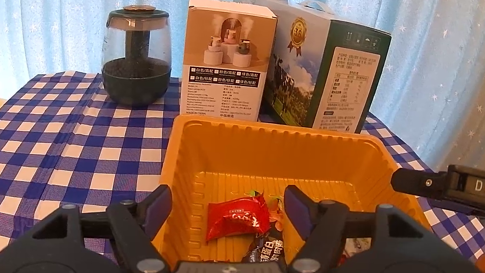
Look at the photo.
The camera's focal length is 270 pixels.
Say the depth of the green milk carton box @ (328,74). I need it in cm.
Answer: 33.8 cm
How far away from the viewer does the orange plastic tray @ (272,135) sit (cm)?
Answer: 30.6 cm
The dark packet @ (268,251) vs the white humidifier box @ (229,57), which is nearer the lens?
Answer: the dark packet
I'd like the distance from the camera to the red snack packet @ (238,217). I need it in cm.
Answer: 23.4 cm
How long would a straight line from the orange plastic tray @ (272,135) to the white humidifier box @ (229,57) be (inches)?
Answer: 5.8 in
